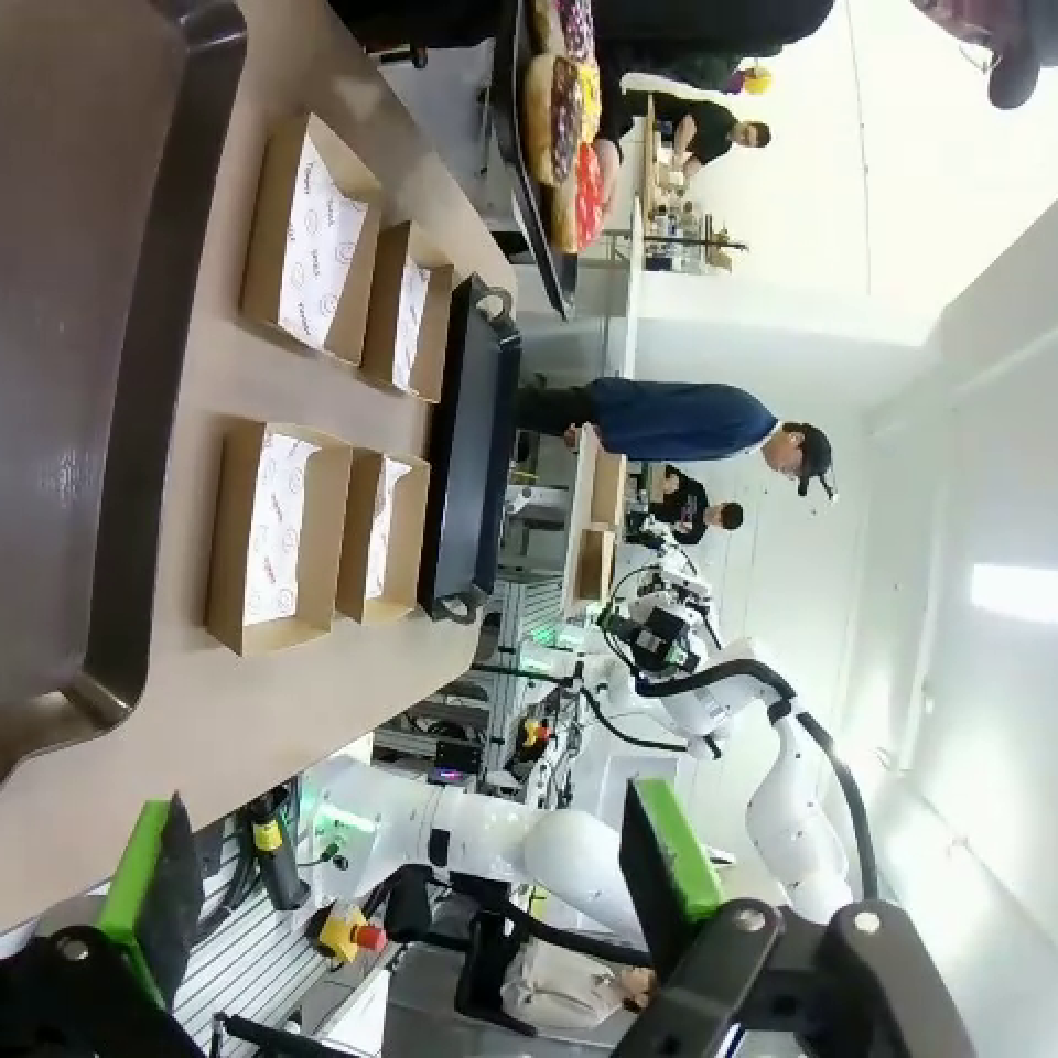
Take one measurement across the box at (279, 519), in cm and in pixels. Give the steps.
True size ≈ 15.5 cm
Endpoints: (266, 651), (290, 425)
Apparent size = √((290 − 266)² + (651 − 425)²) = 227 px
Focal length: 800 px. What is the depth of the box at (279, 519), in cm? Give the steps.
Distance from the camera = focal length × true size ÷ apparent size = 800 × 15.5 ÷ 227 = 54.6 cm
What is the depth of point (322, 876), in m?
1.016
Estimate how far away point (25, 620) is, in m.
0.330
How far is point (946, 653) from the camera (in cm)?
319.7
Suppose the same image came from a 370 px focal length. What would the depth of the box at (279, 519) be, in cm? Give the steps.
Distance from the camera = focal length × true size ÷ apparent size = 370 × 15.5 ÷ 227 = 25.3 cm
